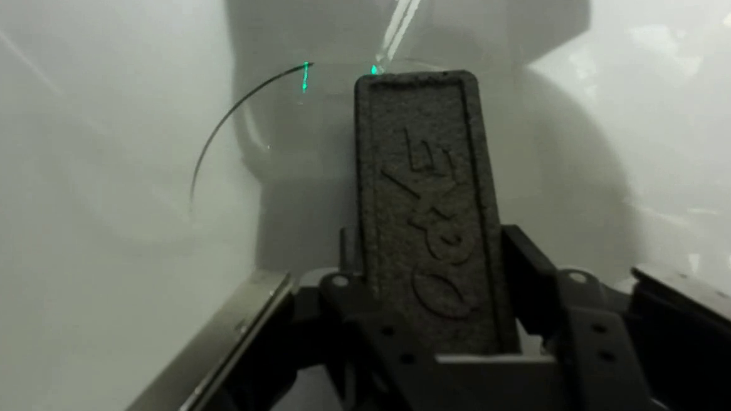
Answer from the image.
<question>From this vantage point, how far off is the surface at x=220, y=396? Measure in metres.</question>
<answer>~0.08 m.</answer>
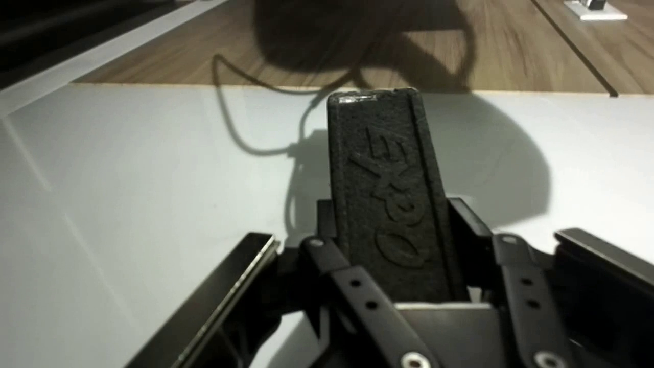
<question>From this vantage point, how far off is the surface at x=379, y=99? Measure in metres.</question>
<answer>~0.19 m.</answer>
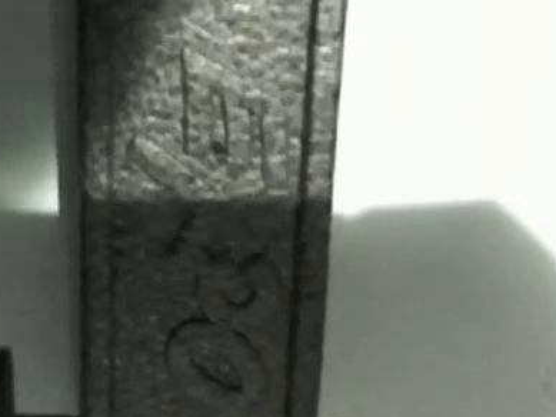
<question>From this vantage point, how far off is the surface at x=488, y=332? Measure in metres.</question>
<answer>~0.24 m.</answer>
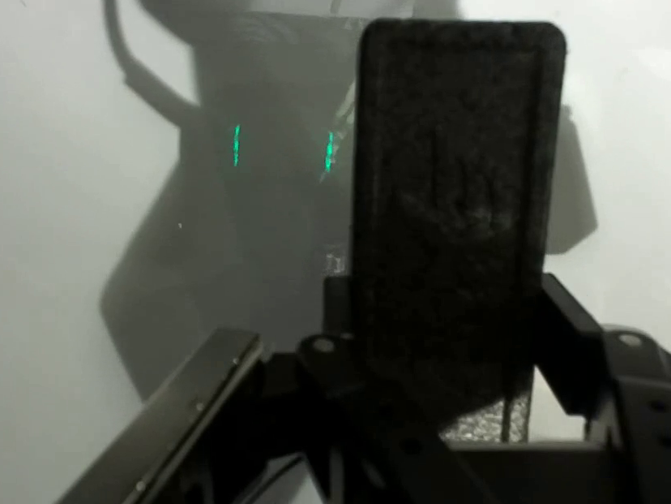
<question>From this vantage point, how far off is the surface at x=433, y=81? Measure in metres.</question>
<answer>~0.15 m.</answer>
